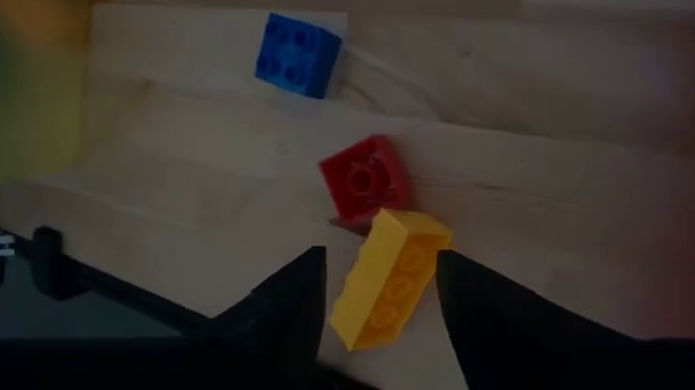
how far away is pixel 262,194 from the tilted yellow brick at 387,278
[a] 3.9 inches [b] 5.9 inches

[a]

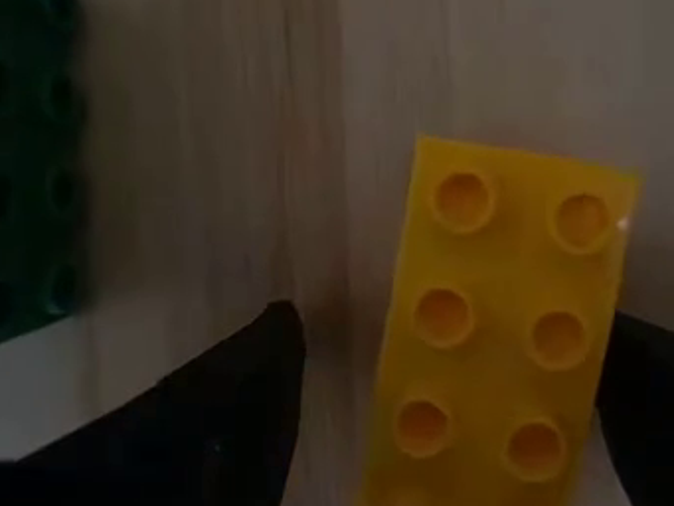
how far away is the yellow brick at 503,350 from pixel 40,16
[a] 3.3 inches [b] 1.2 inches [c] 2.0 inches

[a]

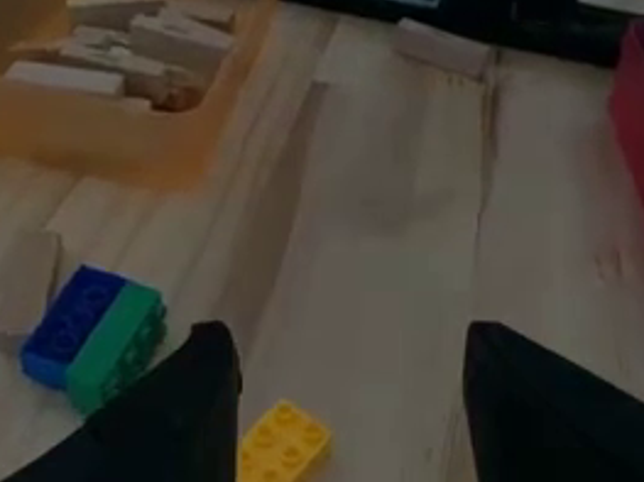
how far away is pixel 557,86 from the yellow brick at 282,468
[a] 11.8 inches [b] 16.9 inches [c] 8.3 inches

[b]

